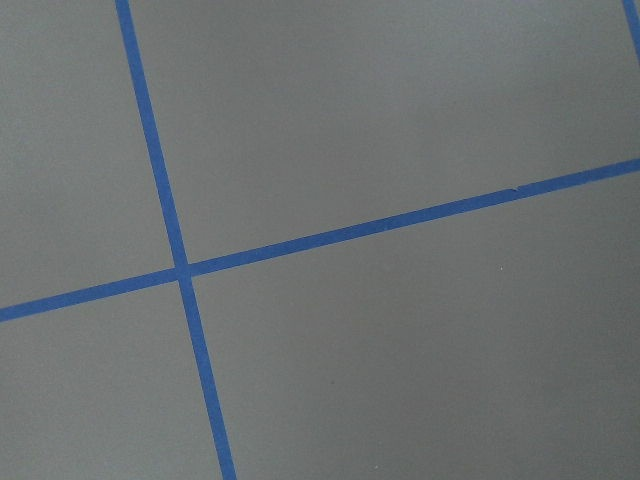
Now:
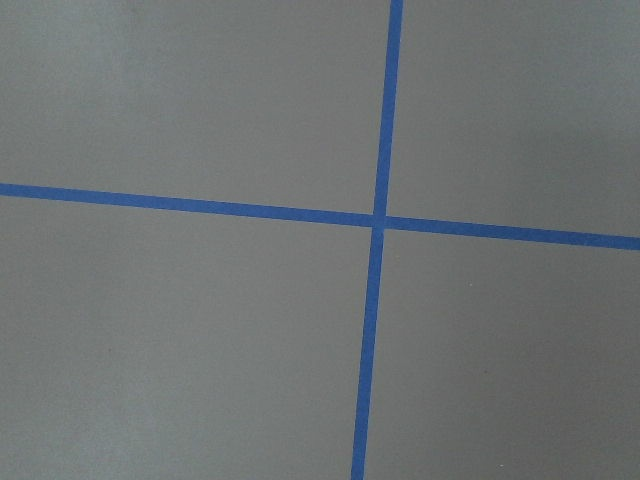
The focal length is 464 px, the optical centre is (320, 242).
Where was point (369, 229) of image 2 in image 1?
[176, 283]
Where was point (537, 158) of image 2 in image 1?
[315, 163]
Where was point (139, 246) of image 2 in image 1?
out of view
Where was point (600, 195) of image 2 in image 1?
[383, 180]
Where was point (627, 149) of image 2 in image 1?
[394, 130]
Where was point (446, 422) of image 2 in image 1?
[310, 444]
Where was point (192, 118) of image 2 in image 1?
out of view
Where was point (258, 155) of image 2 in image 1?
[39, 244]
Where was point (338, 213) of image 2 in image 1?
[139, 277]
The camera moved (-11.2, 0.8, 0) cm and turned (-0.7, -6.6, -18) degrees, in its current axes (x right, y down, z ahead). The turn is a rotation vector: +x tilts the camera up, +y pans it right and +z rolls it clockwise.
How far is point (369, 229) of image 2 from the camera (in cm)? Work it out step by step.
Same point in image 1: (176, 283)
Lens distortion: small
Corrected for the turn = (176, 283) rotated by (0.7, 6.6, 18) degrees = (228, 239)
Parallax in x = 228 − 369 = -141 px
Pixels from centre = 228 − 320 = -92 px
Depth = (focal length × move right − pixels from centre × move ahead) ÷ parallax = (464 × (-11.2) − (-92) × 0) ÷ (-141) = (-5196.8 − 0) ÷ (-141) = -5196.8 ÷ (-141) = 36.9 cm
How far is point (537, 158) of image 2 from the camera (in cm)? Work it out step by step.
Same point in image 1: (315, 163)
Lens distortion: small
Corrected for the turn = (315, 163) rotated by (0.7, 6.6, 18) degrees = (394, 167)
Parallax in x = 394 − 537 = -143 px
Pixels from centre = 394 − 320 = 74 px
Depth = (focal length × move right − pixels from centre × move ahead) ÷ parallax = (464 × (-11.2) − 74 × 0) ÷ (-143) = (-5196.8 − 0) ÷ (-143) = -5196.8 ÷ (-143) = 36.3 cm
